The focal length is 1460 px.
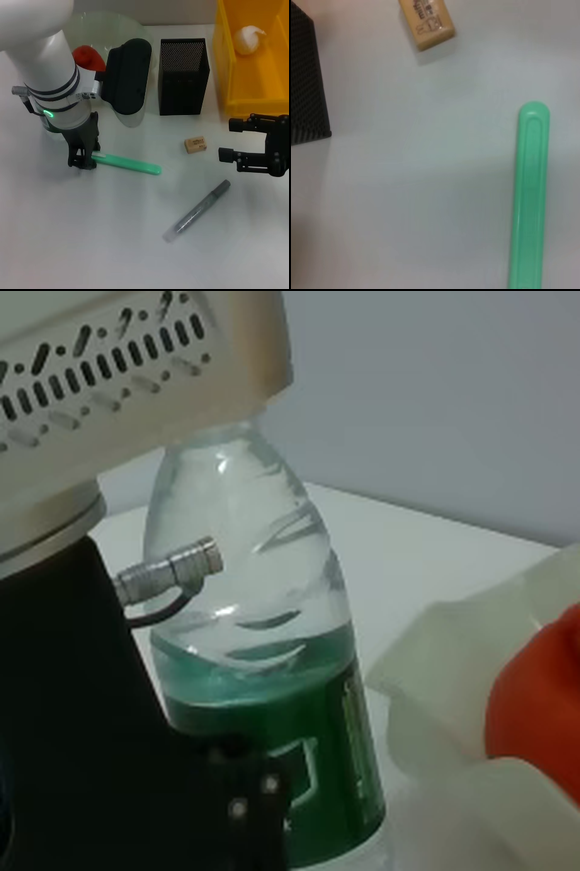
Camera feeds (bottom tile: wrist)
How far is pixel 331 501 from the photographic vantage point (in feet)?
2.889

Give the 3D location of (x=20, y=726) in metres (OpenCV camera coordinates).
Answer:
(-0.061, 0.033, 0.332)

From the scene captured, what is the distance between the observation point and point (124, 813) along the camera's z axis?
346 millimetres

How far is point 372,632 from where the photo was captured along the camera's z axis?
67.6 cm

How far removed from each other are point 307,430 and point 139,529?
12.1cm

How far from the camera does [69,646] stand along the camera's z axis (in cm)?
32.8

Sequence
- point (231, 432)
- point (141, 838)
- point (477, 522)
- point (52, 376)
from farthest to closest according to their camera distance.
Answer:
1. point (477, 522)
2. point (231, 432)
3. point (141, 838)
4. point (52, 376)

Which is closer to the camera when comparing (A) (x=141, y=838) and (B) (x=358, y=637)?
(A) (x=141, y=838)

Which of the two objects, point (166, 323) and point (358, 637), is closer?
point (166, 323)

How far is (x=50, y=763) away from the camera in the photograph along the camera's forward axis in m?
0.337

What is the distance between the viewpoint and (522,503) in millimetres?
758

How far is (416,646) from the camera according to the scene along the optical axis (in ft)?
1.685

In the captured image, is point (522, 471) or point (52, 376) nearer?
point (52, 376)

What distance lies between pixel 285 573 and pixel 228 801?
0.264ft

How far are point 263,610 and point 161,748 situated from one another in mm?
79

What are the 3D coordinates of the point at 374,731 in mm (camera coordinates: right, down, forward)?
(32, 57, 571)

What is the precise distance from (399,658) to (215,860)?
0.533 ft

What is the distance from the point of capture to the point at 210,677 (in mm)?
419

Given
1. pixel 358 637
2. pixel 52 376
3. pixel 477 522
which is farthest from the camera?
pixel 477 522

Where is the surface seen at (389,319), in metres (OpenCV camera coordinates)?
(0.054, -0.142, 0.801)

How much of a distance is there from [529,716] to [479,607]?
0.084 meters

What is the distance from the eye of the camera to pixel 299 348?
889mm

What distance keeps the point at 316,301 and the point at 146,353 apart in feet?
1.874
